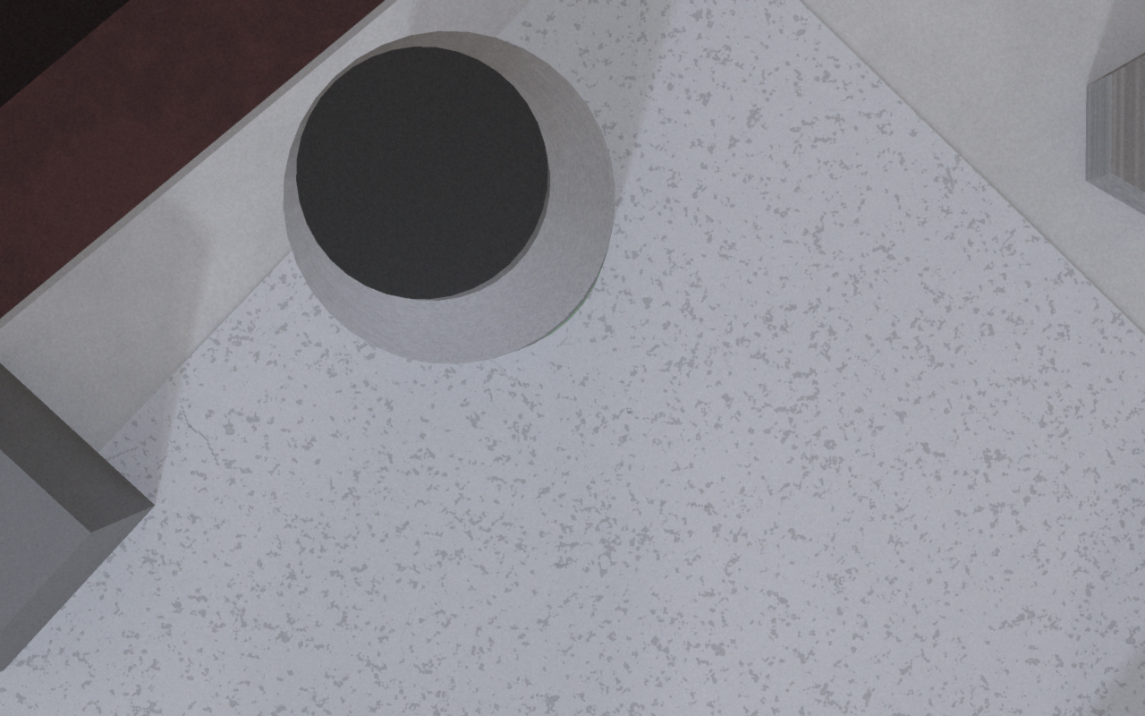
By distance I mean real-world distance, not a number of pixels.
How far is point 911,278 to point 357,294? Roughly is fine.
About 6 inches

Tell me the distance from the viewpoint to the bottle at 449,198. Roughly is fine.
About 8 inches

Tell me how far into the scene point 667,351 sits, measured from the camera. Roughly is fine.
About 13 inches

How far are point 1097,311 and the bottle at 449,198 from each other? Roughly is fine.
About 7 inches

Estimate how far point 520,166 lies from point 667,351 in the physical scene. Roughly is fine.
About 5 inches

